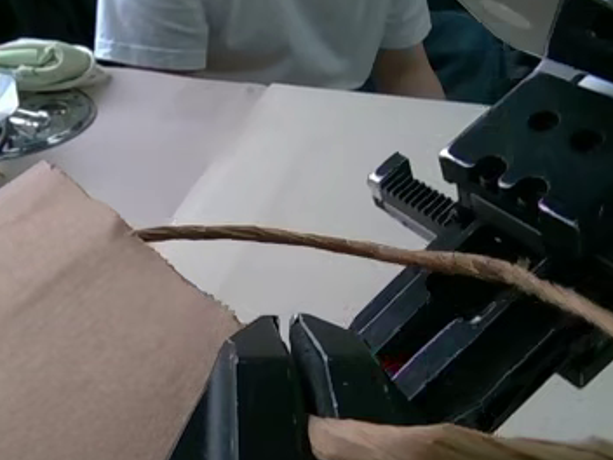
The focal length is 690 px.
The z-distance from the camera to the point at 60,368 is 10.8 cm.
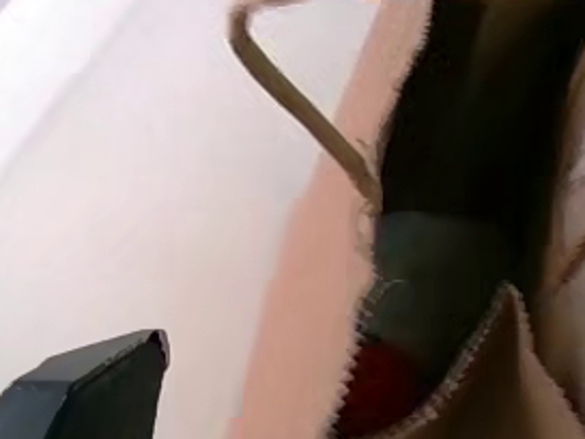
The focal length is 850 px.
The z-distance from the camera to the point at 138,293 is 32.5 cm.
